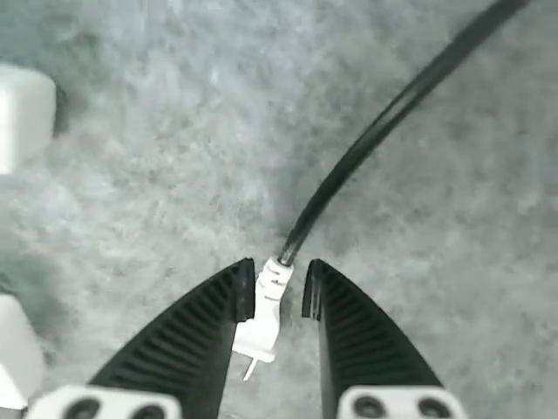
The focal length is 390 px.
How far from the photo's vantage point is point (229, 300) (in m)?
0.11

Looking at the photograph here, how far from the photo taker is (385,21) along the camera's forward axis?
11.1cm

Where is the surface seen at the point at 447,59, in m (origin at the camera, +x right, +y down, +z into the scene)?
(0.050, -0.042, 0.114)

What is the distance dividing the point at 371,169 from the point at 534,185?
0.05m

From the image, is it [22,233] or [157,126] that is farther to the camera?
[22,233]

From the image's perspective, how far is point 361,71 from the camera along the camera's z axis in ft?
0.39

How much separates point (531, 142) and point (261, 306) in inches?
4.10

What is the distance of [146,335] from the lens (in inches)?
3.59

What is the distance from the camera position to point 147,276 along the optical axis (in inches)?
6.08

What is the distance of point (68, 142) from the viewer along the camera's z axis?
0.432 feet

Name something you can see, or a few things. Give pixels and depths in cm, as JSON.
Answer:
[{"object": "light plug", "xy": [257, 335], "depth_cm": 15.3}]

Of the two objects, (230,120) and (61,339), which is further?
(61,339)

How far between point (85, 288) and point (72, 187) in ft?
0.15

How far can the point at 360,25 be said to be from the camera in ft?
0.37

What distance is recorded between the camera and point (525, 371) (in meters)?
0.17

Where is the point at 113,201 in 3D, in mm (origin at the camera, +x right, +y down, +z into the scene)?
(-57, -1, 141)
